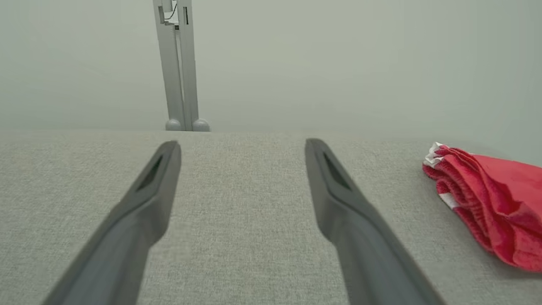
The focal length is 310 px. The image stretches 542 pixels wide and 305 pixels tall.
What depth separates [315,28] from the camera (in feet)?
2.110

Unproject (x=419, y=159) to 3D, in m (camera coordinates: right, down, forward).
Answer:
(0.187, 0.008, 0.422)

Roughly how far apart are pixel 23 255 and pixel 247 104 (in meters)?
0.553

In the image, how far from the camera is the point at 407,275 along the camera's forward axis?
0.222ft

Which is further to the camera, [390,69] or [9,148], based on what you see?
[390,69]

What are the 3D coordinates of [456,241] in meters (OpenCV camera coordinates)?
(0.164, 0.078, 0.306)

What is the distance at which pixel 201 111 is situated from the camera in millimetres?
740

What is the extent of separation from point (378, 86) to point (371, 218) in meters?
0.693

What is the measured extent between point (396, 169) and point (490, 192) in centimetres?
11.8

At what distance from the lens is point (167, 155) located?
0.097 meters

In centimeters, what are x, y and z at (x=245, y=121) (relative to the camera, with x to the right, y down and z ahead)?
(-6.3, -7.6, 75.6)

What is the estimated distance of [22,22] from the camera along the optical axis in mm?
596

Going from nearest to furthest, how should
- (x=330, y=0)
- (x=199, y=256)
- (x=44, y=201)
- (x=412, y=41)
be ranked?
(x=199, y=256)
(x=44, y=201)
(x=330, y=0)
(x=412, y=41)

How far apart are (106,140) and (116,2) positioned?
1.186 feet

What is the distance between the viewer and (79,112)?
2.364 feet

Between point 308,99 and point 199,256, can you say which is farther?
point 308,99

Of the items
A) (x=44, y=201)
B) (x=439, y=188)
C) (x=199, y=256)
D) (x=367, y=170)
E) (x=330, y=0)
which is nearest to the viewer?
(x=199, y=256)

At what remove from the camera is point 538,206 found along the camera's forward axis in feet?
0.955

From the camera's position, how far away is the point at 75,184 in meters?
0.317

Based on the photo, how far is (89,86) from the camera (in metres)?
0.685

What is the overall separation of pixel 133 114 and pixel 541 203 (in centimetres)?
73.3

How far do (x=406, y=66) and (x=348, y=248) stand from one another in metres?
0.707

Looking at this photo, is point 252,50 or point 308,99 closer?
point 252,50
